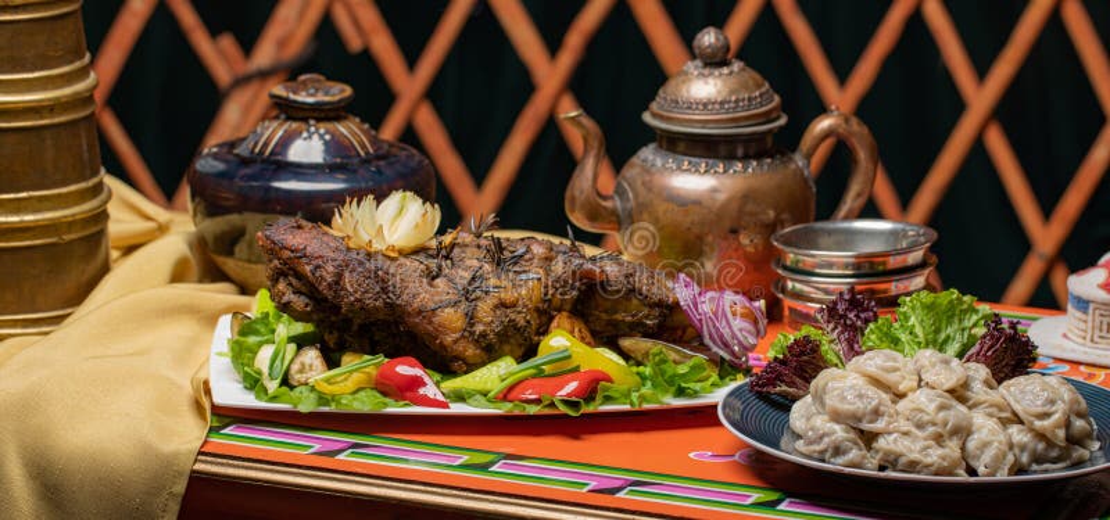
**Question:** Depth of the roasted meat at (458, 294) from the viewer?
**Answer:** ~171.8 centimetres

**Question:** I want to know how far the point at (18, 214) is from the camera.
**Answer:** ~191.5 centimetres

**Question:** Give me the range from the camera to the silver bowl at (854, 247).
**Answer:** ~191.1 centimetres

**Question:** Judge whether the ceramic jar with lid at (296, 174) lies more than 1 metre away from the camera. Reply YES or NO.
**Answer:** YES

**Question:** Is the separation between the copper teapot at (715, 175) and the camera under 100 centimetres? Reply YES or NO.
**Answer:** NO

